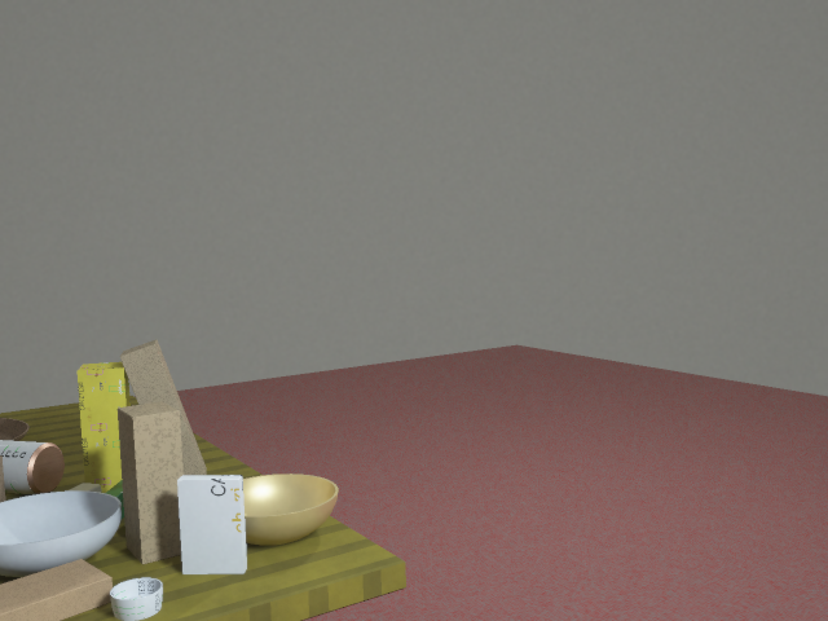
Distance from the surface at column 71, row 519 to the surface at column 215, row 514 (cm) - 21.9 centimeters
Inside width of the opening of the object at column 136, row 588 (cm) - 4.2 centimeters
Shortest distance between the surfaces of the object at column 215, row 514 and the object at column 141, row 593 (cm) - 5.2 centimeters
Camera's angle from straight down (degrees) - 84°
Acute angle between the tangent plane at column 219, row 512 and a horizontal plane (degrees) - 90°
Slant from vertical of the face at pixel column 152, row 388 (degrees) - 0°
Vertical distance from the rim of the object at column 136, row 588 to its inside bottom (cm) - 1.6 centimeters
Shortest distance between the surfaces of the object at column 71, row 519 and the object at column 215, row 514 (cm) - 7.9 centimeters
